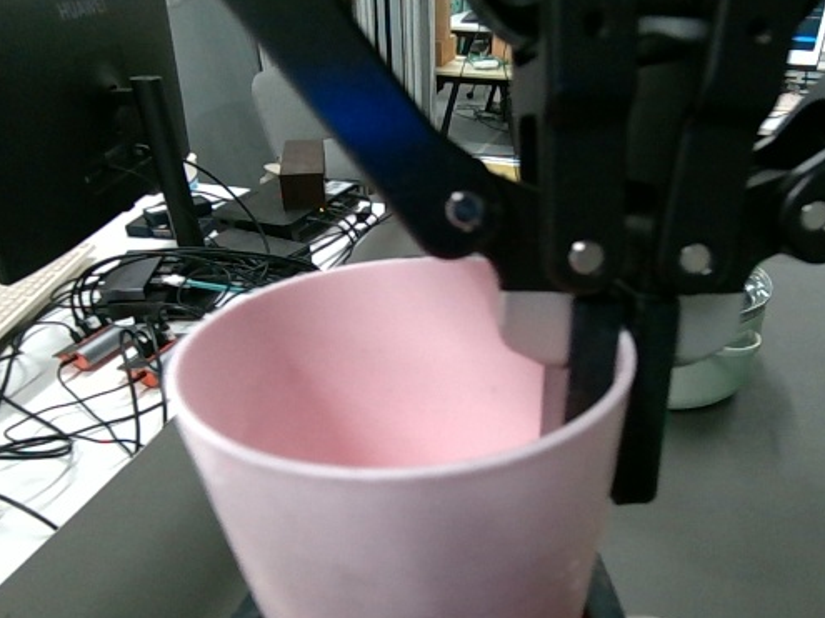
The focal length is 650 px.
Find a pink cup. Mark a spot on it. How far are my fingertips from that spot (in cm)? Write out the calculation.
Where the fingertips would meet: at (436, 609), depth ≈ 16.4 cm
Pink cup: at (414, 533), depth ≈ 8.5 cm
Ahead = object depth - fingertip depth = 8.5 - 16.4 = -7.9 cm
Right of the fingertips ≈ 0.2 cm
Down from the fingertips ≈ -4.0 cm
Total distance = √(ahead² + right² + down²) = √((-7.9)² + 0.2² + (-4.0)²) = 8.9 cm
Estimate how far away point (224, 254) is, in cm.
99.7
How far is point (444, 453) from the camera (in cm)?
15.3
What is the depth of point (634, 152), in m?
0.106
